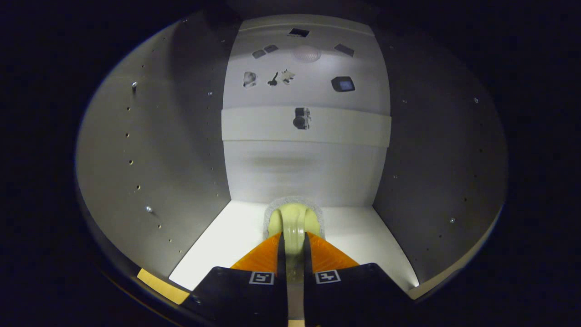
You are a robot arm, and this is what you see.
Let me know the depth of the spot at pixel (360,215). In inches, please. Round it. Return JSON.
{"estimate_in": 11}
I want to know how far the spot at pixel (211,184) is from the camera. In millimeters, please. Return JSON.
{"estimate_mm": 250}
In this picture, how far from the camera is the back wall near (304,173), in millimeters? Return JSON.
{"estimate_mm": 291}
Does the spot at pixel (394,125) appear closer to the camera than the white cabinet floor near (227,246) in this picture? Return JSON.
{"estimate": false}
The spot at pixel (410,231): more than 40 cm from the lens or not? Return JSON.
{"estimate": false}
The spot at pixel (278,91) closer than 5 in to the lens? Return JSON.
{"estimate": false}
